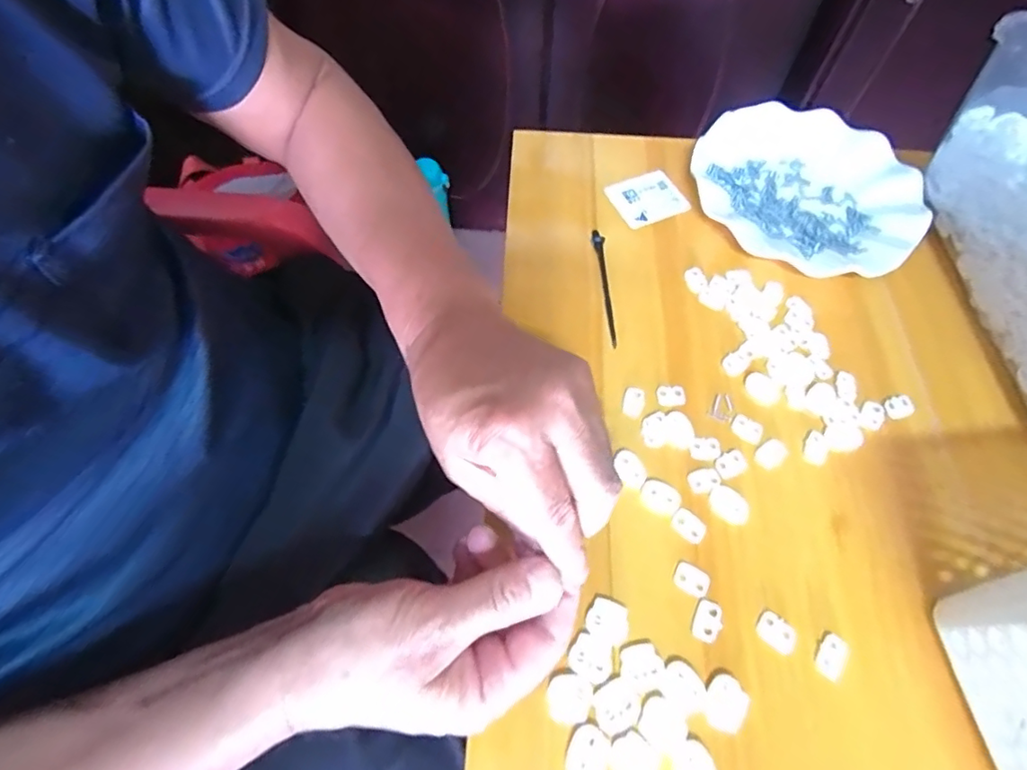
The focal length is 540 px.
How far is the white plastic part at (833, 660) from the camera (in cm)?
29.2
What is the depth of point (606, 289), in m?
0.414
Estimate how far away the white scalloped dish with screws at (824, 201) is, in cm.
45.9
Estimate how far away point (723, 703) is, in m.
0.278
